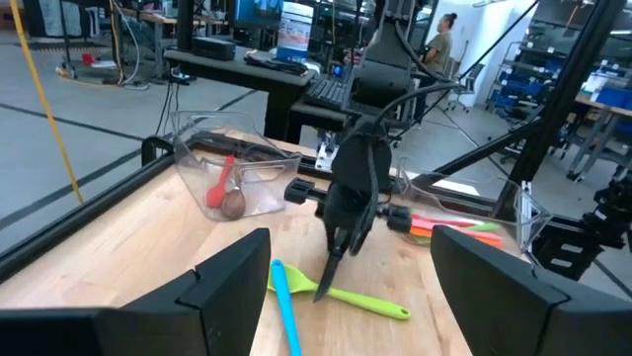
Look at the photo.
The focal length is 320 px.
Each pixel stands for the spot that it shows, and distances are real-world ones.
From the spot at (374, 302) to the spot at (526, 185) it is 0.47 metres.
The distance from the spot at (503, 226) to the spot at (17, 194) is 2.38 metres.
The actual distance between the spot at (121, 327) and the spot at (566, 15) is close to 6.32 metres.
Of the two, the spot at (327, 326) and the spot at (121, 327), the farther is the spot at (327, 326).
